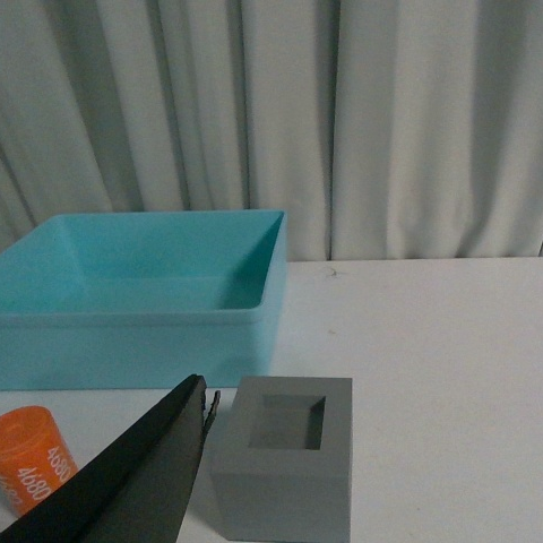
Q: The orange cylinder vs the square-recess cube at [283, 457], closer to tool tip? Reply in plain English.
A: Of the two candidates, the orange cylinder and the square-recess cube at [283, 457], the one nearest the TCP is the square-recess cube.
